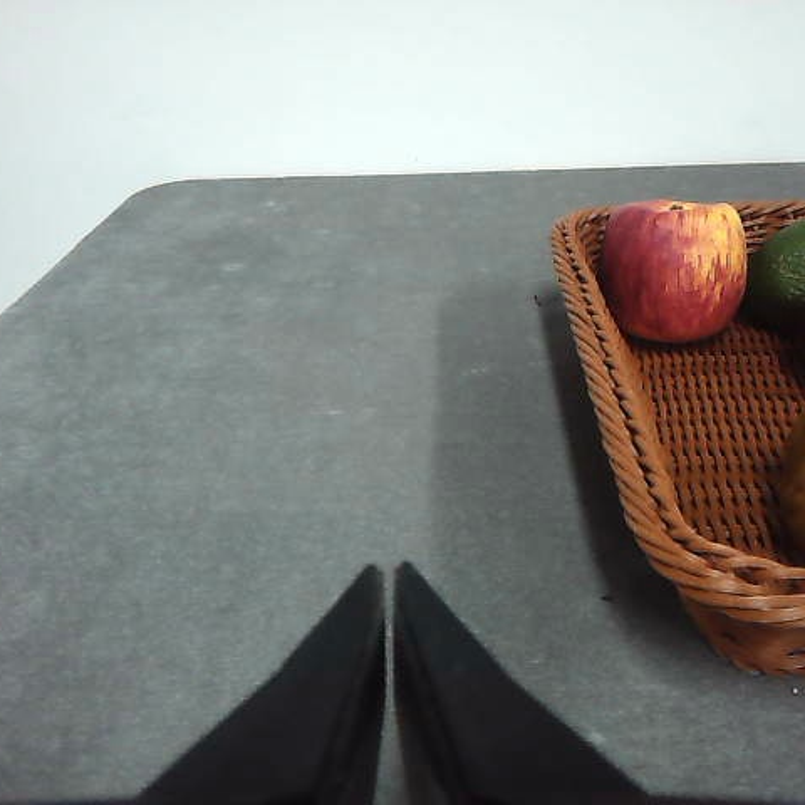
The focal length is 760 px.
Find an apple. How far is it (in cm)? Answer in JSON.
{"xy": [673, 255], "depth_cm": 35.9}
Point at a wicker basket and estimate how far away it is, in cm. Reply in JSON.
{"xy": [696, 418], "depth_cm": 34.2}
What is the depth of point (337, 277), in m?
0.52
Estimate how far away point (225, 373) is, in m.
0.41
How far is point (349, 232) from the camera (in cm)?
58.8
